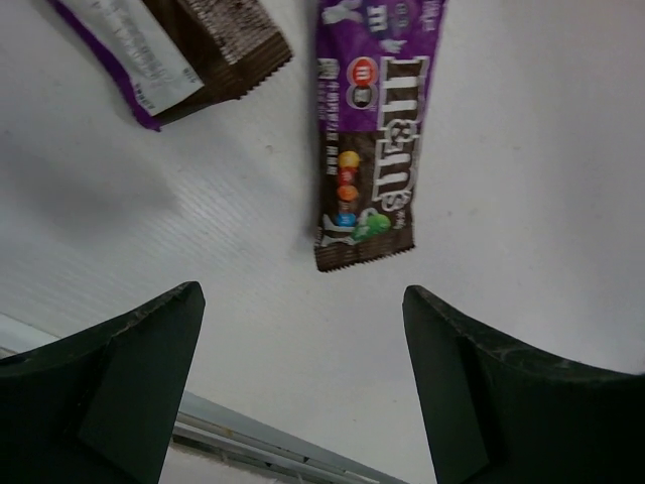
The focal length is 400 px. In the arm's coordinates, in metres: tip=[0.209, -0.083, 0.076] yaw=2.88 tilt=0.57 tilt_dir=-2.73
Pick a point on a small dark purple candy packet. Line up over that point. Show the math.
Small dark purple candy packet: at (375, 44)
Where the gripper would land: (252, 225)
Offset right in the picture ≈ 0.051 m
Offset up in the picture ≈ 0.079 m
Picture right, in the arm's axes = (cos(yaw), sin(yaw)) = (cos(2.88), sin(2.88)) = (-0.966, 0.259)
Picture up, in the arm's axes = (-sin(yaw), cos(yaw)) = (-0.259, -0.966)
Move = offset right · picture right + offset up · picture up = 0.051 · (-0.966, 0.259) + 0.079 · (-0.259, -0.966) = (-0.070, -0.063) m
Target = tip + move = (0.209, -0.083) + (-0.070, -0.063) = (0.139, -0.146) m
Distance to move = √((-0.070)² + (-0.063)²) = 0.094 m
Lined up to begin with (within 0.02 m)? 0.094 ≥ 0.02, so no
